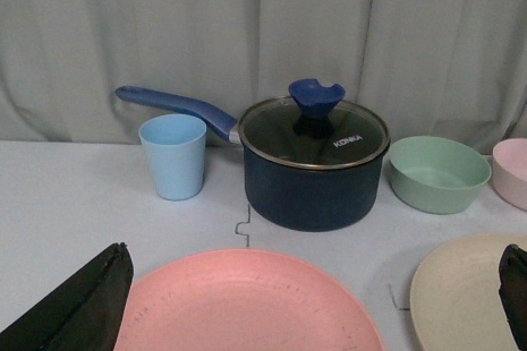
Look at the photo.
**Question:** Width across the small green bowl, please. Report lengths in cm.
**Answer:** 12 cm.

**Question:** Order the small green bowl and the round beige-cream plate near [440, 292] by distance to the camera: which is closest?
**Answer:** The round beige-cream plate.

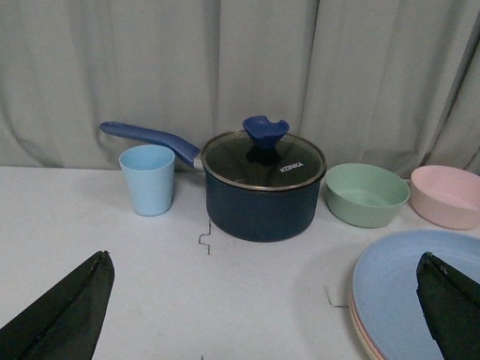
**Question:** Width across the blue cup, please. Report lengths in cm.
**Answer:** 6 cm.

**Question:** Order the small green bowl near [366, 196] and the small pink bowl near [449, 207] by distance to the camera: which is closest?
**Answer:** The small pink bowl.

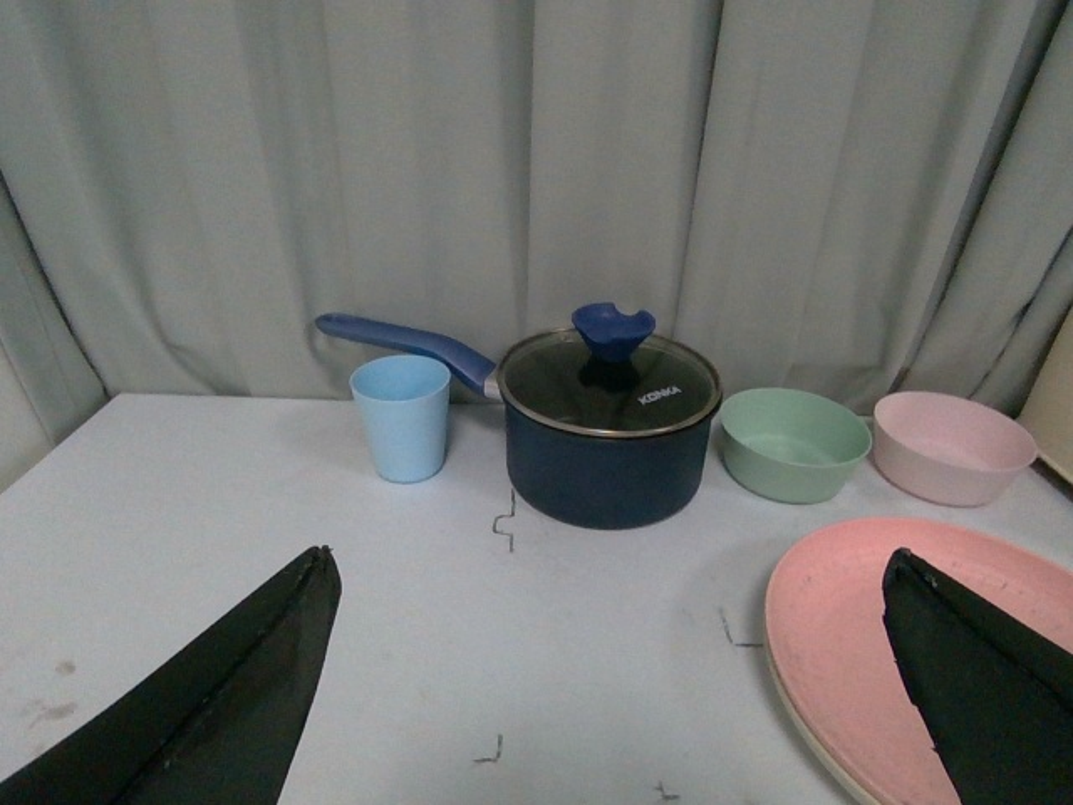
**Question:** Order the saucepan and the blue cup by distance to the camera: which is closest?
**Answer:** The saucepan.

